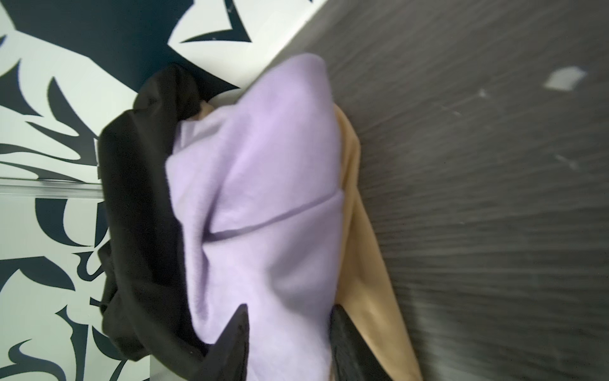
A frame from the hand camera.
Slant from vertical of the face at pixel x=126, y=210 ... 6 deg
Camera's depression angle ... 46 deg
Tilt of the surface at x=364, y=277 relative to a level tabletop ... 10 deg
